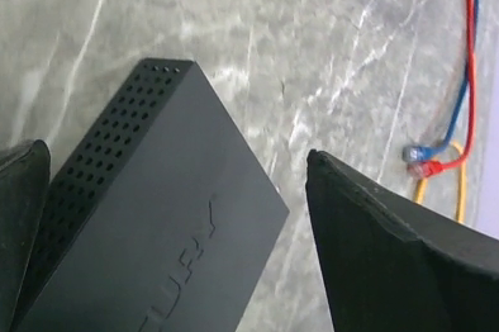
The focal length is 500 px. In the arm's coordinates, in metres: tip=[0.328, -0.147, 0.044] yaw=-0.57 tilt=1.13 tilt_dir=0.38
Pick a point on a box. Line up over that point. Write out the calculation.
Box: pixel (156, 261)
Where the gripper would land: (143, 153)
Offset right in the picture ≈ 0.004 m
Offset up in the picture ≈ -0.036 m
Picture right, in the arm's axes = (cos(yaw), sin(yaw)) = (cos(-0.57), sin(-0.57)) = (0.842, -0.540)
Picture up, in the arm's axes = (-sin(yaw), cos(yaw)) = (0.540, 0.842)
Move = offset right * picture right + offset up * picture up = 0.004 * (0.842, -0.540) + (-0.036) * (0.540, 0.842) = (-0.016, -0.032) m
Goal = tip + move = (0.328, -0.147) + (-0.016, -0.032) = (0.312, -0.179) m
Length of the move = sqrt((-0.016)^2 + (-0.032)^2) = 0.036 m
Lined up to begin with (within 0.02 m)? 0.036 >= 0.02, so no
